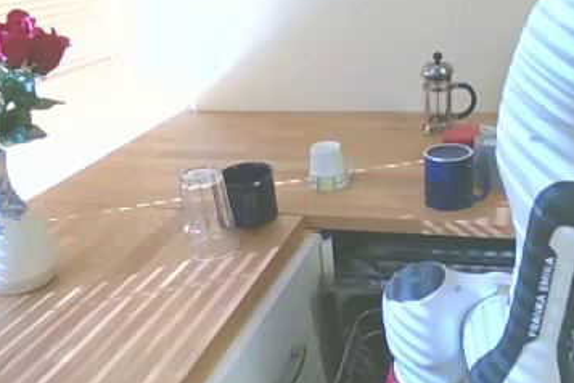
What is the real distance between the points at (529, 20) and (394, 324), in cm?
34.6
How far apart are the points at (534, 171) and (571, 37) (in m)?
0.119
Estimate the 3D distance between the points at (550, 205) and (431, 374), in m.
0.263
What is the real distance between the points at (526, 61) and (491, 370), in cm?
29.0
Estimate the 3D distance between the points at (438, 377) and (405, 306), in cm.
10.1
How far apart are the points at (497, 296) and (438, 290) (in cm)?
6.9
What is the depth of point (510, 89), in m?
0.569
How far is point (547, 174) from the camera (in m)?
0.567
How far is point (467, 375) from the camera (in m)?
0.635
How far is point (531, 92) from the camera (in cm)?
55.0
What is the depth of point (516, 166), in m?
0.581
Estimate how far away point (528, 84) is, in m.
0.550
